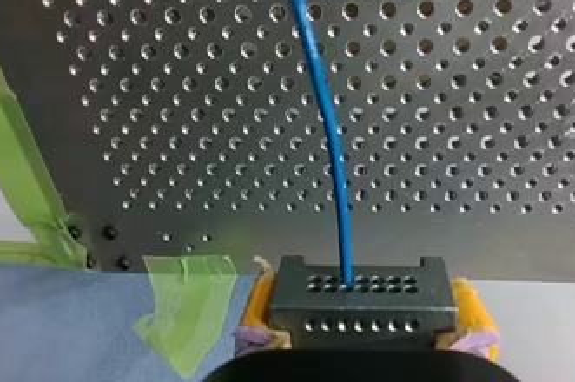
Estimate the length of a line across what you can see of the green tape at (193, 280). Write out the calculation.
True span ~ 8.8 cm
Edge pixels: (177, 371), (192, 257)
Span in pixels = sqrt((192 - 177)**2 + (371 - 257)**2) = 115 px
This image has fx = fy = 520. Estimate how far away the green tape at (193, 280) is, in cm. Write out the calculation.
Distance from the camera = focal length * true span / span in pixels = 520 * 8.8 / 115 = 39.8 cm
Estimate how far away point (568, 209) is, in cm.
34.9
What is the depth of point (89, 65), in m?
0.316
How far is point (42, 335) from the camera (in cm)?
51.4
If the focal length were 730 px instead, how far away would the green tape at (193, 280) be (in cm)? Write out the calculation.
Distance from the camera = focal length * true span / span in pixels = 730 * 8.8 / 115 = 55.9 cm
